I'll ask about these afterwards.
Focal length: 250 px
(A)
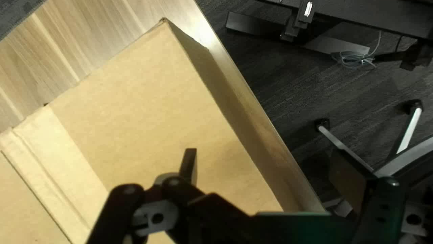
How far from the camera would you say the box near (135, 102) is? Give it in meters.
0.223 m

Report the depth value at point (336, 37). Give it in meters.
1.106 m

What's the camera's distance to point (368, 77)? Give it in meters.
1.122 m

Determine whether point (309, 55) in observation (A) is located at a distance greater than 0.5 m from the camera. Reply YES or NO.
YES

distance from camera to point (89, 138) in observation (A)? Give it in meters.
0.234 m

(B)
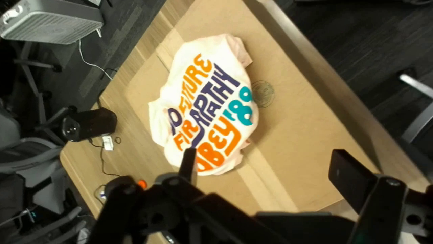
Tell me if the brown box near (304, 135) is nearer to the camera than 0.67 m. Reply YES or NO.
YES

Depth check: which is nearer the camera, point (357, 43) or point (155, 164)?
point (155, 164)

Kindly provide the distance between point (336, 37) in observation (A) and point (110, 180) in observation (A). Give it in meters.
1.158 m

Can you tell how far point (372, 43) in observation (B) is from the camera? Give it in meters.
1.182 m

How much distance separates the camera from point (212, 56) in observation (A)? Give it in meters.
0.466 m

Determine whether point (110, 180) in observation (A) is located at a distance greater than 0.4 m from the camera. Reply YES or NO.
NO

